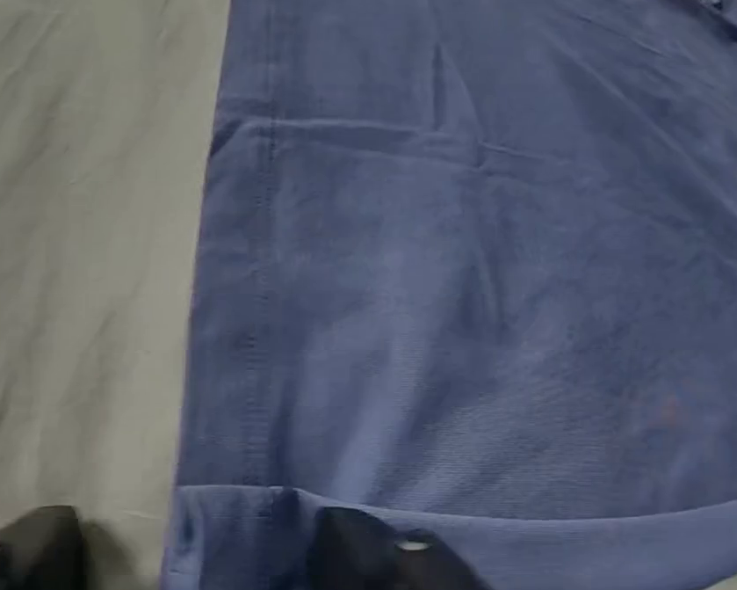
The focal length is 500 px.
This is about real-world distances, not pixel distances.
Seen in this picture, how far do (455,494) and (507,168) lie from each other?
0.114 metres

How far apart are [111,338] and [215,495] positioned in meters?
0.049

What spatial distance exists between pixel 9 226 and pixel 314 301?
0.093 m

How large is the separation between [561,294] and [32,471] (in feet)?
0.551

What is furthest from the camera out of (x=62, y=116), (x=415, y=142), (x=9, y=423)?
(x=415, y=142)

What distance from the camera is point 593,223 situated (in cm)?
18.6

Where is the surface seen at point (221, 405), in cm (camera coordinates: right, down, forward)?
(-3.6, 2.8, 12.1)

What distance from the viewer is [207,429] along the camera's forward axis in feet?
0.384

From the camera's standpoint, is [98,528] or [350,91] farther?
[350,91]

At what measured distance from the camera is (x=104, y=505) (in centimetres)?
10.3

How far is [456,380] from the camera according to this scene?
143 mm

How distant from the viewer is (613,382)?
0.532 ft

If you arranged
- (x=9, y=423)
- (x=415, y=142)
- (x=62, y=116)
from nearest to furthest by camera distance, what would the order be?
(x=9, y=423)
(x=62, y=116)
(x=415, y=142)

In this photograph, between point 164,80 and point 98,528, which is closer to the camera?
point 98,528

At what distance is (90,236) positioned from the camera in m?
0.125

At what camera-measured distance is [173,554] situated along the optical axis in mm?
101

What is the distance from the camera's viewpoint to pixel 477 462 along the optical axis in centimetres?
13.7

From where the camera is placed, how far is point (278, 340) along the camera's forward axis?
13.2cm

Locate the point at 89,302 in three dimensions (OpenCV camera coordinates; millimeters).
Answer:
(-73, 2, 118)

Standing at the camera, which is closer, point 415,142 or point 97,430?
point 97,430

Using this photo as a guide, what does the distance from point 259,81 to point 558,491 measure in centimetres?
16.6

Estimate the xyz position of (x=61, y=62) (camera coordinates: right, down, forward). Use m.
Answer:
(-0.106, -0.088, 0.146)

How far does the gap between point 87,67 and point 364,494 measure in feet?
0.553
